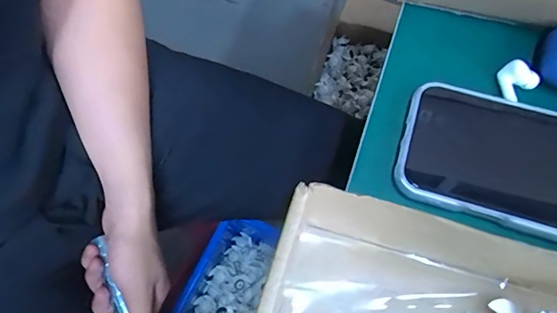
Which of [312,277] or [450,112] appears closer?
[312,277]

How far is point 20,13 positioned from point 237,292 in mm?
679

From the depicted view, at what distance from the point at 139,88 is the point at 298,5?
995 millimetres

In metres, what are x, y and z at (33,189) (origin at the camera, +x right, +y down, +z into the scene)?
(-0.220, 0.030, 0.366)

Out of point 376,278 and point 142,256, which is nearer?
point 376,278

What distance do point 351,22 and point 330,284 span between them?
103.3 centimetres

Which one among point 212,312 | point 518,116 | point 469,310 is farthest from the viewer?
point 212,312

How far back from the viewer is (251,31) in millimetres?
1293

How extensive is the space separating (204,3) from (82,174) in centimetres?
104.2

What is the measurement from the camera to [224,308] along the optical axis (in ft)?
2.68

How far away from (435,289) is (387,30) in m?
0.93

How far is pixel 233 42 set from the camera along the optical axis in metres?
1.31

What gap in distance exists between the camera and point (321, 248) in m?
0.24

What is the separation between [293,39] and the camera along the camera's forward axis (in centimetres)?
121.8

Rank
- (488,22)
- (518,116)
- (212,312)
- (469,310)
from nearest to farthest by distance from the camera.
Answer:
(469,310) → (488,22) → (518,116) → (212,312)

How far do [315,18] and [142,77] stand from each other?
3.069 feet

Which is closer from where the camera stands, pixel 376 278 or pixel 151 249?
pixel 376 278

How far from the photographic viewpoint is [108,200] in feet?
1.32

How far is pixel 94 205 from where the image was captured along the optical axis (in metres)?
0.41

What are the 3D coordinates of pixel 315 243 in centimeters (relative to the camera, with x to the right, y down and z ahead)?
(2.2, 5.1, 23.9)

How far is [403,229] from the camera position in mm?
229

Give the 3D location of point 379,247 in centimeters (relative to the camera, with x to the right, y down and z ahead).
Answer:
(5.9, 5.3, 23.7)

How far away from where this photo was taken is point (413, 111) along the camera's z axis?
26.6 centimetres
